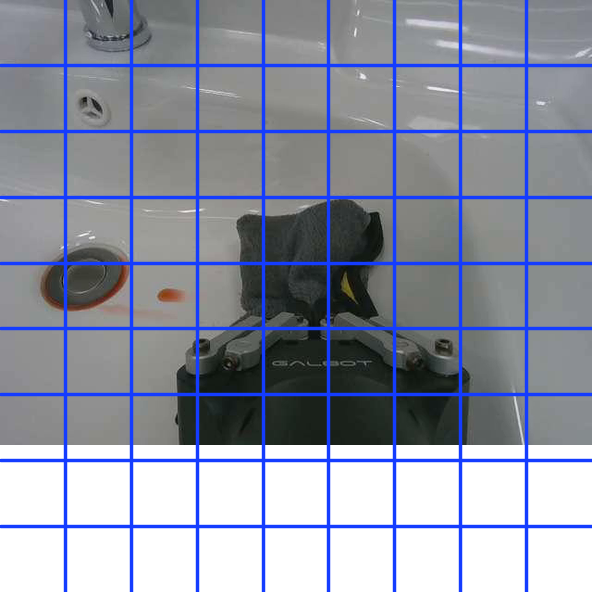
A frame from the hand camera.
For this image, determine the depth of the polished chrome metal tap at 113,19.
10.7 inches
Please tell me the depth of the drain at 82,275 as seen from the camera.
11.7 inches
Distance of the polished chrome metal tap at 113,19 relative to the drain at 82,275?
8.0 inches
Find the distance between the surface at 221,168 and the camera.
11.4 inches
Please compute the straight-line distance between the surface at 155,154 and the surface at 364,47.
7.3 inches
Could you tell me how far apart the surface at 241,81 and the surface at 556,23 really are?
9.2 inches
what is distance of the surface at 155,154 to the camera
11.4 inches
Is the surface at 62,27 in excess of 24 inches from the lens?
no
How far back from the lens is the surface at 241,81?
10.6 inches
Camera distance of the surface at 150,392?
9.7 inches
